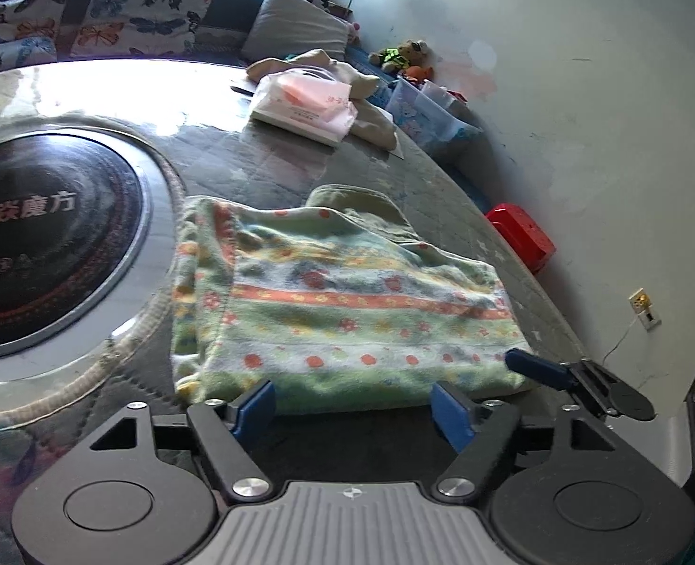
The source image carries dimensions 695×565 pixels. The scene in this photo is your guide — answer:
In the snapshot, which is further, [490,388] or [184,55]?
[184,55]

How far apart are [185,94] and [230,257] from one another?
0.32 meters

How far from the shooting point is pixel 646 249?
1128 mm

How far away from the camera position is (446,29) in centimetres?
159.8

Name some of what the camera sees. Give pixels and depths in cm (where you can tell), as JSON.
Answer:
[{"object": "inset black hob", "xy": [45, 233]}, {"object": "quilted table", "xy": [277, 167], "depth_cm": 35.2}]

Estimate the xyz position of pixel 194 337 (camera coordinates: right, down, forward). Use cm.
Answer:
(-8.6, 3.0, 18.3)

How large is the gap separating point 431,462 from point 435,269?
0.18 meters

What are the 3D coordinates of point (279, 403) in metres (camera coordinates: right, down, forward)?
(-0.035, 0.062, 0.171)

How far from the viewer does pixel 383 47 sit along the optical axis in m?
1.93

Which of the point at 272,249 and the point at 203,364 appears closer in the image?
the point at 203,364

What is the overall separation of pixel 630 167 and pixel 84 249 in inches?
69.90

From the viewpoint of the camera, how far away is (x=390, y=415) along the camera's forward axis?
22.2 centimetres

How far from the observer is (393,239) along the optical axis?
1.083ft

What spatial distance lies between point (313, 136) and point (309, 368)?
32.6 centimetres

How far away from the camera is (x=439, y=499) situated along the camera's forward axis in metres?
0.06

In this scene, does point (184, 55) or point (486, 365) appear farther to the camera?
point (184, 55)

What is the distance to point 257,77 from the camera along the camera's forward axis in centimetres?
48.1

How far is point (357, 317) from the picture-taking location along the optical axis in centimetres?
23.5
